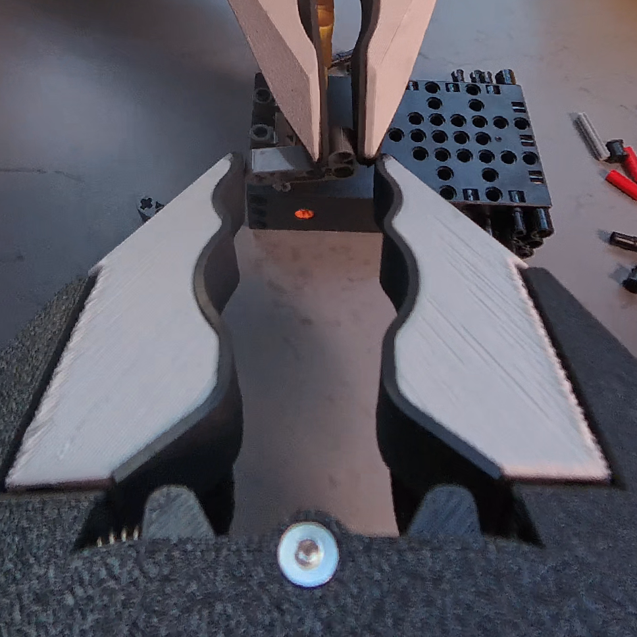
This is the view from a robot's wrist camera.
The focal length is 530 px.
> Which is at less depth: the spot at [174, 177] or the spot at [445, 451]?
the spot at [445, 451]
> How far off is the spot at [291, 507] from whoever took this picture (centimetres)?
17 centimeters
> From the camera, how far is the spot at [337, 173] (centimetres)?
14 centimeters
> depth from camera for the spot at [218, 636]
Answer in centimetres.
5 centimeters
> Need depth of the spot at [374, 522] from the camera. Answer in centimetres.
17 centimeters
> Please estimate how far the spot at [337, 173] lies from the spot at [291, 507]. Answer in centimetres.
10 centimeters
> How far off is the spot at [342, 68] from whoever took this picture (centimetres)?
20 centimeters
